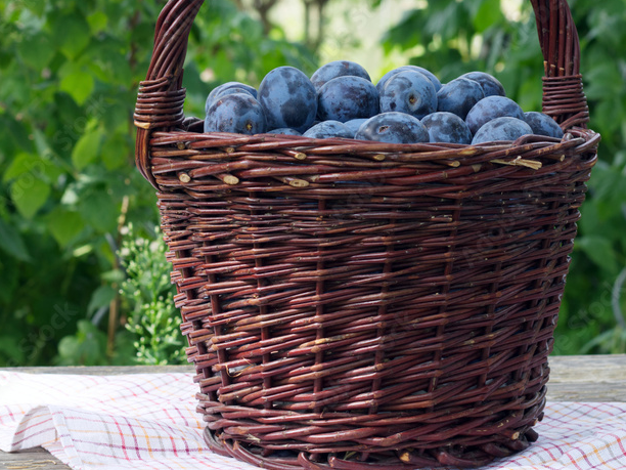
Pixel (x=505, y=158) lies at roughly 694 mm from the camera.
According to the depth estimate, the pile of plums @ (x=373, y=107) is 773 mm from the camera.
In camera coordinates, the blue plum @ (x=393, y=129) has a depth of 708 mm.
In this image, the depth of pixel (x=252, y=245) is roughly 727 mm.
